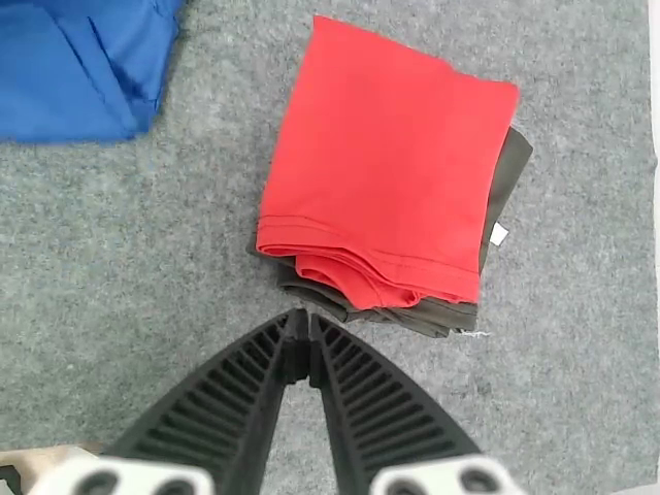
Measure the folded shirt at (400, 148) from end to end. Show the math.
Actual size ≈ 18.6 cm
Endpoints: (345, 320), (431, 56)
Size in the image = √((431 - 345)² + (320 - 56)²) = 278 px
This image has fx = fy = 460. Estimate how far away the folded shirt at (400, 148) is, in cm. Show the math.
Distance = focal length · actual size / size in the image = 460 · 18.6 / 278 = 30.8 cm
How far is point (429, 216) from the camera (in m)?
0.288
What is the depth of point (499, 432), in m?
0.364
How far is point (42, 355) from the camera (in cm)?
25.3
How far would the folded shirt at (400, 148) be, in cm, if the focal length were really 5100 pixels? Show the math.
Distance = focal length · actual size / size in the image = 5100 · 18.6 / 278 = 341.2 cm
